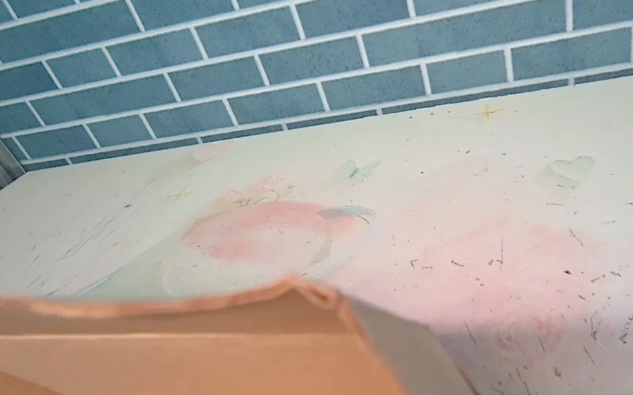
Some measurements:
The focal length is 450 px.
Input: How far into the scene is the point at [11, 57], counting from the camera, in centimetres? Round it. Don't use digits.
Output: sixty-seven centimetres
Input: How far into the scene is the point at [193, 185], counting from the camera, in centimetres? Round it. Don't use digits.
Output: fifty-three centimetres
Input: How far into the scene is the point at [241, 24], counting from the camera, in centimetres? Round it. Don't use digits.
Output: fifty-four centimetres
Input: How far into the scene is the point at [265, 191], counting from the camera, in centimetres? Round it. Don't use digits.
Output: forty-six centimetres
Input: How far into the scene is the point at [166, 184], counting from the camera, in centimetres? Round it. Don't use digits.
Output: fifty-five centimetres
